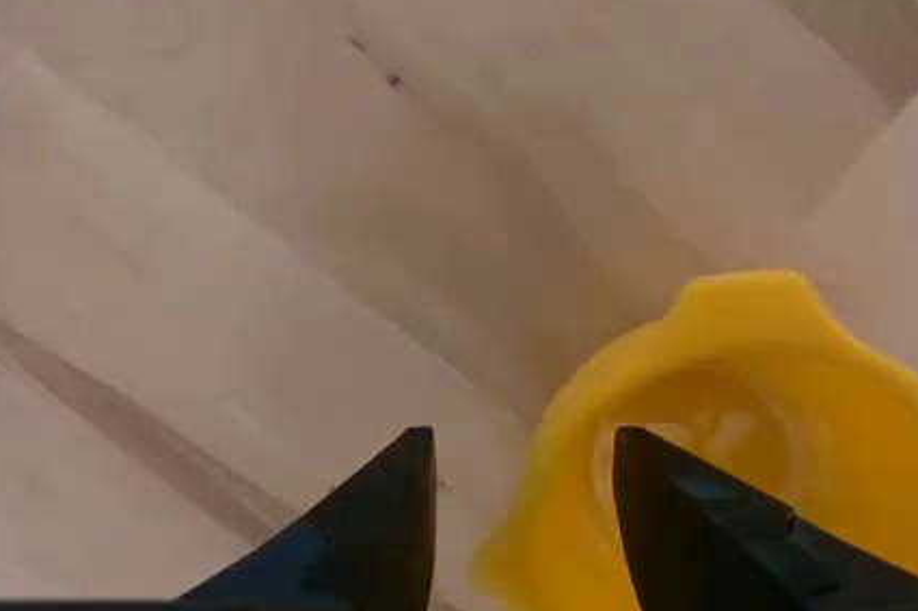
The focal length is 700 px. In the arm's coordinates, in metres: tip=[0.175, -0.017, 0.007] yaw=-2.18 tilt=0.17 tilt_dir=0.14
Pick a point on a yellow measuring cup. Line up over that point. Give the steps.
Yellow measuring cup: pixel (744, 374)
Where the gripper would land: (537, 426)
Gap right in the image: about 0.035 m
Gap up in the image: about 0.009 m
Image right, in the arm's axes = (cos(yaw), sin(yaw)) = (cos(-2.18), sin(-2.18)) = (-0.572, -0.820)
Image up, in the arm's axes = (-sin(yaw), cos(yaw)) = (0.820, -0.572)
Move = gap right * image right + gap up * image up = 0.035 * (-0.572, -0.820) + 0.009 * (0.820, -0.572) = (-0.013, -0.034) m
Target = tip + move = (0.175, -0.017) + (-0.013, -0.034) = (0.162, -0.051) m
Distance to move = sqrt((-0.013)^2 + (-0.034)^2) = 0.036 m
Lined up before the move (within 0.02 m)? 0.036 >= 0.02, so no
